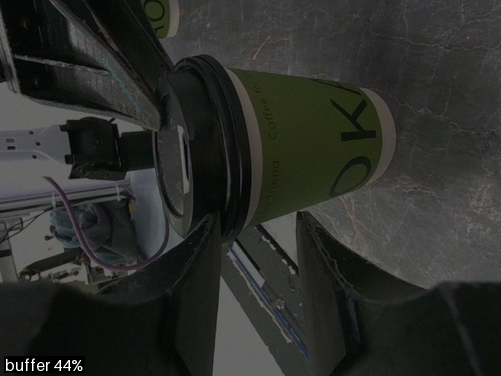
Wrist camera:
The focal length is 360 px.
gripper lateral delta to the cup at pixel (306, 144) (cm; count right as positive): 2
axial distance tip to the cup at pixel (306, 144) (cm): 3
